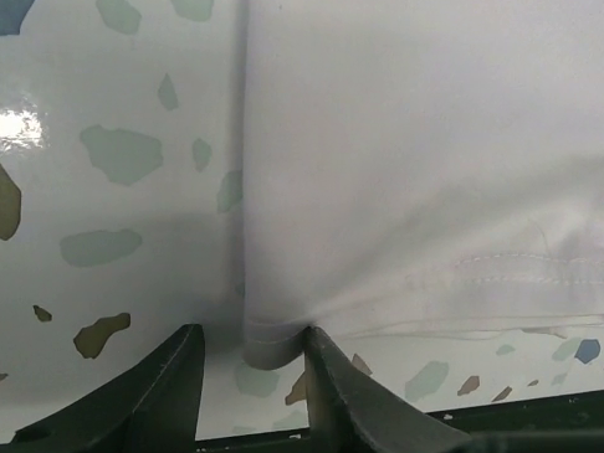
the surface at (378, 184) camera depth (inches)	5.6
the surface at (221, 118) camera depth (inches)	4.9
the surface at (544, 30) camera depth (inches)	5.5
the surface at (151, 211) camera depth (inches)	5.0
the surface at (366, 52) camera depth (inches)	5.0
the surface at (129, 123) camera depth (inches)	4.6
